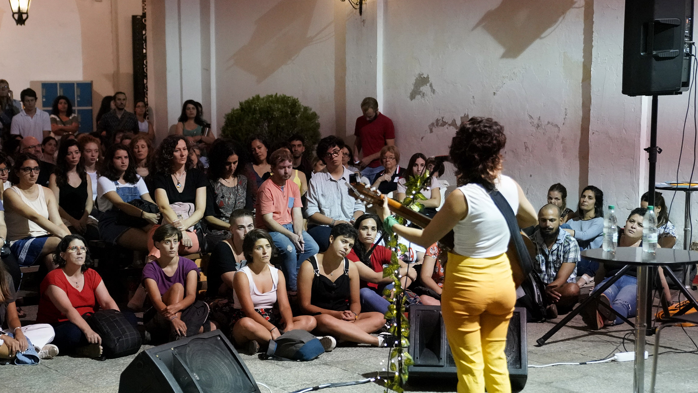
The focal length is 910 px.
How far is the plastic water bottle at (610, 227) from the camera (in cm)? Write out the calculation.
Opposite edges: (612, 205), (609, 252)
Actual size ≈ 29.0 cm
Apparent size = √((612 - 609)² + (252 - 205)²) = 47 px
Distance from the camera = focal length · actual size / apparent size = 910 · 29.0 / 47 = 561.5 cm
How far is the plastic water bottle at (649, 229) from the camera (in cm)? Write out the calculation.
Opposite edges: (650, 205), (649, 253)
Actual size ≈ 27.3 cm
Apparent size = √((650 - 649)² + (253 - 205)²) = 48 px
Distance from the camera = focal length · actual size / apparent size = 910 · 27.3 / 48 = 517.6 cm
